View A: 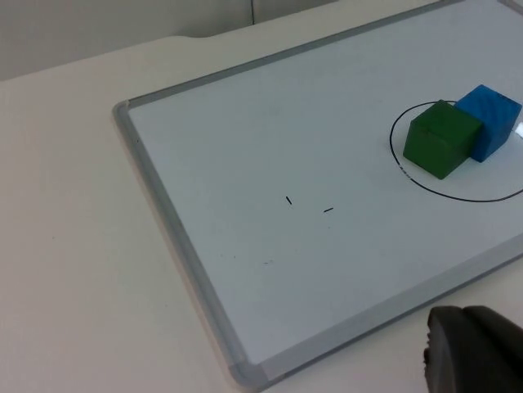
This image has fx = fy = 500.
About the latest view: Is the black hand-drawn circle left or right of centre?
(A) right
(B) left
A
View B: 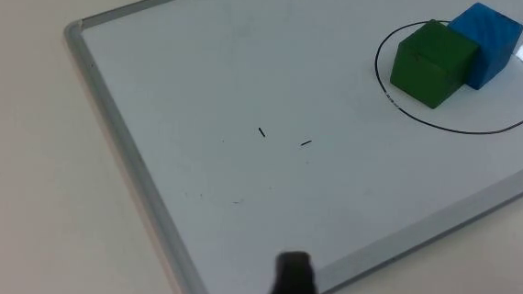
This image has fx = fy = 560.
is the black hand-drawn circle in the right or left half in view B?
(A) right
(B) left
A
